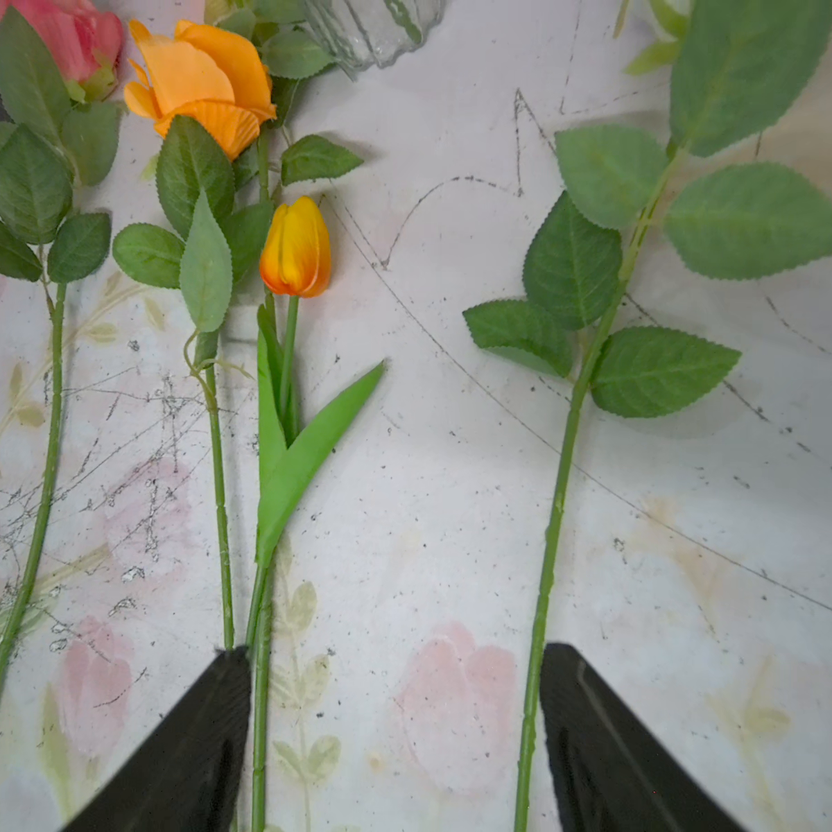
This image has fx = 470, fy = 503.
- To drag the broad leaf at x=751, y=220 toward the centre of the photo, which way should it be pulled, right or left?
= left
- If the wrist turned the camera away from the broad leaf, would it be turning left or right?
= left
